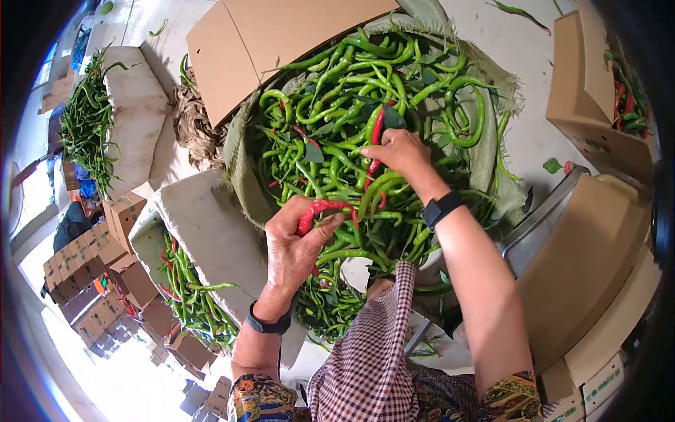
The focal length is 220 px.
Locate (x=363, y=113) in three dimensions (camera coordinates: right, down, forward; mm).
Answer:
(46, -188, 372)

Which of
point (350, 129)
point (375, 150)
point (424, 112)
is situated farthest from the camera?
point (350, 129)

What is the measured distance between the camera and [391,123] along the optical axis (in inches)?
13.56

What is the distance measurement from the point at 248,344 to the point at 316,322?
16.56 inches

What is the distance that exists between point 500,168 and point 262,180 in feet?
1.809

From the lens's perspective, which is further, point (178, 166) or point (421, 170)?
point (178, 166)

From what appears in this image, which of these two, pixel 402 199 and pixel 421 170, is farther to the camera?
pixel 402 199

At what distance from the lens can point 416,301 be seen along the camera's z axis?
0.561 m

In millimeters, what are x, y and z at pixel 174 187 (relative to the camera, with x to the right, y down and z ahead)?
(-411, -69, 423)

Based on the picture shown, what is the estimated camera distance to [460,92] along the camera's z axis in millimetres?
331

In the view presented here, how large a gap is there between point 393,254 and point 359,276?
0.566 ft

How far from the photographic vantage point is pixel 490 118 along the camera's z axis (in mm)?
312

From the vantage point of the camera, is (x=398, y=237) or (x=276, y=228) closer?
(x=276, y=228)

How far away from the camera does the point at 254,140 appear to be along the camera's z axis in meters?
0.476

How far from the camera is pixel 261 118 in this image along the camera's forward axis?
43.6 cm

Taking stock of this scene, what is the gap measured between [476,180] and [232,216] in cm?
56.8

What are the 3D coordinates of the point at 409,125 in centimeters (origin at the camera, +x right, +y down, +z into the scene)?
(13.6, -17.0, 37.2)

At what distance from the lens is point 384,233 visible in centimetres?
43.1

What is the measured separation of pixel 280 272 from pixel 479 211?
449mm

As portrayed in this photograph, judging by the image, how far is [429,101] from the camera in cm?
36.7

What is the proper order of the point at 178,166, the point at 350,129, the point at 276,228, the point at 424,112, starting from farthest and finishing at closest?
the point at 178,166 > the point at 350,129 > the point at 424,112 > the point at 276,228

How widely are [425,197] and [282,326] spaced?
10.95 inches

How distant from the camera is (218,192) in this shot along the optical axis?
494mm
